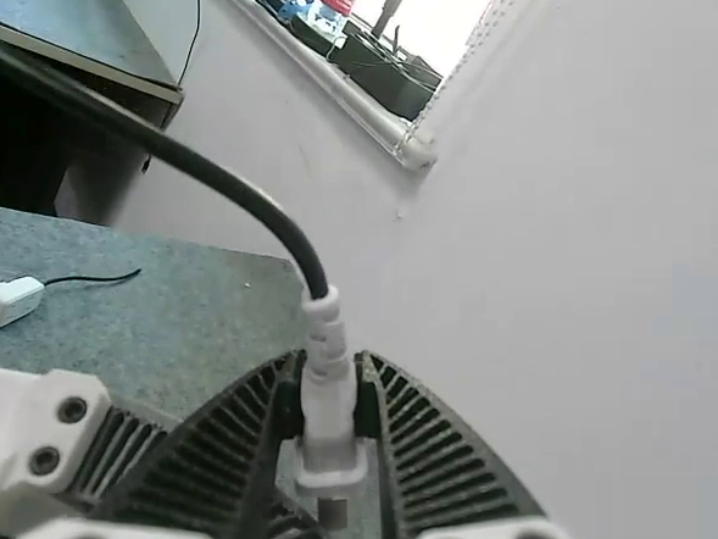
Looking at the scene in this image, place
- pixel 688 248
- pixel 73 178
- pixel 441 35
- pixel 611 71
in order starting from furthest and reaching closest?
pixel 73 178 > pixel 441 35 > pixel 611 71 > pixel 688 248

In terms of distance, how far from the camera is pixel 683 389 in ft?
1.454

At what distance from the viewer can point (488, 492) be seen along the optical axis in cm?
8.4

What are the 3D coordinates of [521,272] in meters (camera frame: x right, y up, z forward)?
(0.166, -0.003, 0.560)

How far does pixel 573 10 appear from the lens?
1.838 feet

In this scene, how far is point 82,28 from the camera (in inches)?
42.74

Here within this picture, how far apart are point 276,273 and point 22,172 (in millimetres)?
951

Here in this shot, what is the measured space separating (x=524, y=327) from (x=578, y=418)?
98mm

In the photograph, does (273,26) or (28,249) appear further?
(273,26)

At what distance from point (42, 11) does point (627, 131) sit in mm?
1066

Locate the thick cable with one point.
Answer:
[215,178]

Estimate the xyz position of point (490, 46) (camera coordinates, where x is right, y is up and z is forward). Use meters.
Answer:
(0.149, 0.252, 0.618)

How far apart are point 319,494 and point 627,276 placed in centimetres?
44.6

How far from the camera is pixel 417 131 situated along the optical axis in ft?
2.124

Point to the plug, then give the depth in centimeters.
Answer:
(326,426), 11.5 centimeters

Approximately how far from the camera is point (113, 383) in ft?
1.605

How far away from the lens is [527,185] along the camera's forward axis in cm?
56.8

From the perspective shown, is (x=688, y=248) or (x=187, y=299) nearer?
(x=688, y=248)

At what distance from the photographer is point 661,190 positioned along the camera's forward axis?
0.476m
